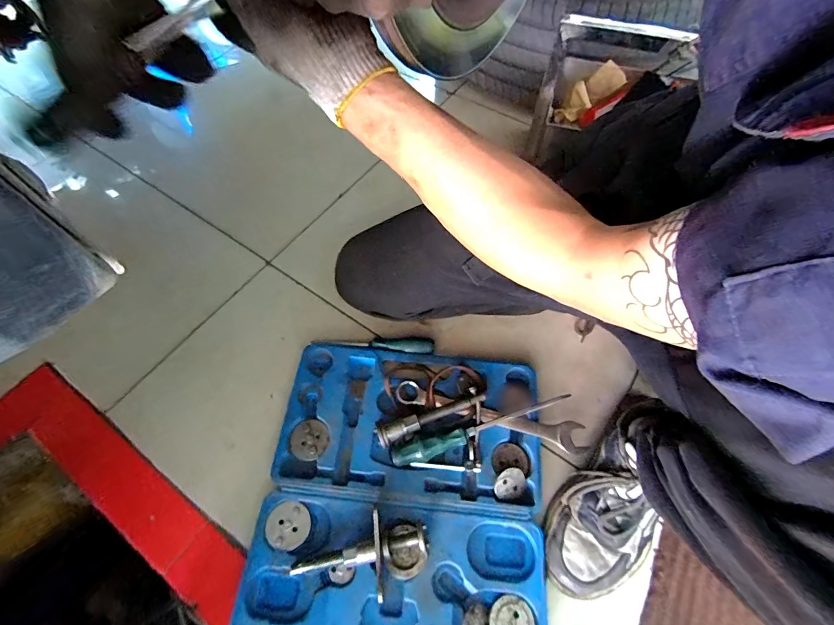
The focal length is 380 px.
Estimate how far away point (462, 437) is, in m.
0.49
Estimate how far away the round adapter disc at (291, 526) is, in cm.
46.6
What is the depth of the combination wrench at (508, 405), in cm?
52.2
